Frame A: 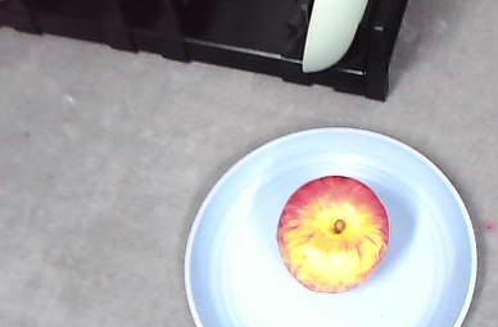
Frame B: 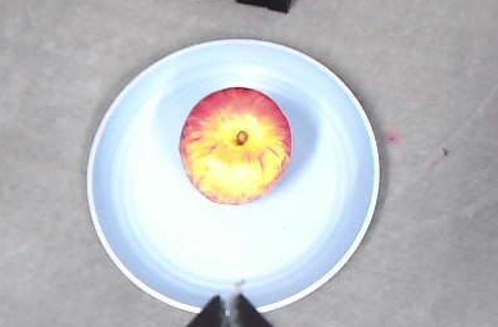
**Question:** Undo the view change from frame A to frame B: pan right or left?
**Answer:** Left.

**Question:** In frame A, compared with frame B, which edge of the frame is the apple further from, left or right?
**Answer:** Left.

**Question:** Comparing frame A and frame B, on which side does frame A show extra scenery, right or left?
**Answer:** Left.

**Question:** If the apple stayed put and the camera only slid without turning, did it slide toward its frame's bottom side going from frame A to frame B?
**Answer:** Yes.

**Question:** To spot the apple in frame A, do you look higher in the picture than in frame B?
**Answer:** No.

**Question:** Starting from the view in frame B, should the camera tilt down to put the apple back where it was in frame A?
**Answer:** No.

